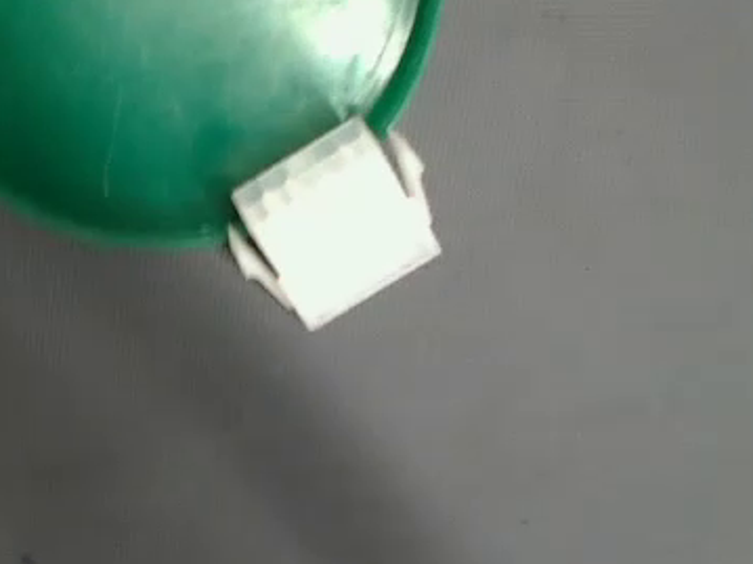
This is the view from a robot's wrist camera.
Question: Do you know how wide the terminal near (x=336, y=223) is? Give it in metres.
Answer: Close to 0.030 metres.

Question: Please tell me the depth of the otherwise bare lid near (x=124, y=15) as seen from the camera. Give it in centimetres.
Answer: I'd say 18.9 centimetres.

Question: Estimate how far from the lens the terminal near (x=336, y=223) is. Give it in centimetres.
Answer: 18.3 centimetres.

